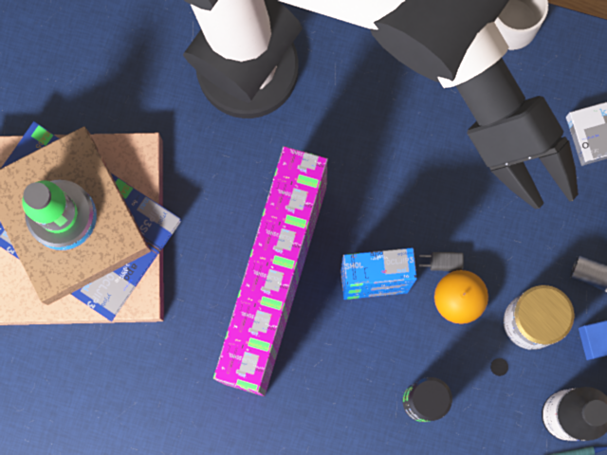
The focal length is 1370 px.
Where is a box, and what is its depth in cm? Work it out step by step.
Location: (273, 272)
Opposite edges: (238, 387), (309, 153)
Size in the image = sqrt((309 - 238)**2 + (387 - 153)**2) = 245 px
Real size ~ 29.1 cm
Depth = focal length * real size / size in the image = 1370 * 29.1 / 245 = 162.7 cm
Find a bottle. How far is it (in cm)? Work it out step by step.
Location: (49, 206)
Opposite edges: (36, 222), (61, 190)
Size in the image = sqrt((61 - 36)**2 + (222 - 190)**2) = 41 px
Real size ~ 4.8 cm
Depth = focal length * real size / size in the image = 1370 * 4.8 / 41 = 160.4 cm
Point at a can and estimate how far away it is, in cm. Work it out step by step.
Location: (427, 399)
Opposite edges: (406, 411), (449, 389)
Size in the image = sqrt((449 - 406)**2 + (411 - 389)**2) = 48 px
Real size ~ 6.1 cm
Depth = focal length * real size / size in the image = 1370 * 6.1 / 48 = 174.1 cm
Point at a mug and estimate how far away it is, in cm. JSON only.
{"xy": [521, 21], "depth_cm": 187.0}
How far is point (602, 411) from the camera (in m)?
1.596
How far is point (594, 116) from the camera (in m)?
1.824
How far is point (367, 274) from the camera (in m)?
1.649
